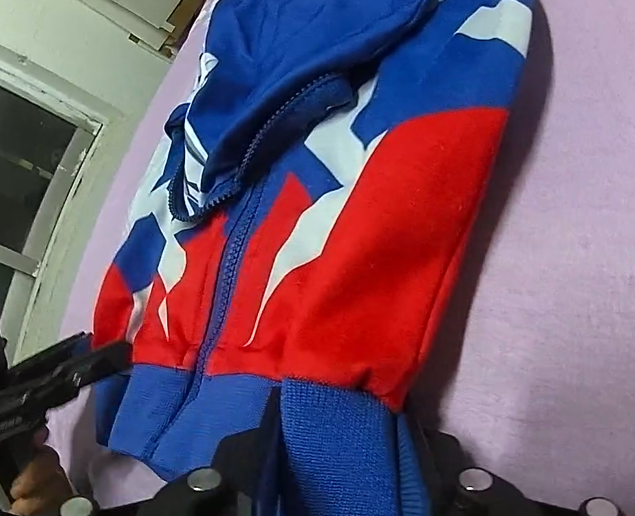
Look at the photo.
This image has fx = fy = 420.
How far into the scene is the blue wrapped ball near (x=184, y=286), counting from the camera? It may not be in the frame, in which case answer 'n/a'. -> n/a
40 mm: is the point at (x=468, y=474) farther than that from the camera? (Y/N) -> Y
Tell me how far into the scene the blue ribbed hem near (x=334, y=436) sits, measured from the camera. It may not be in the frame, in which case answer 'n/a'. -> approximately 95 mm
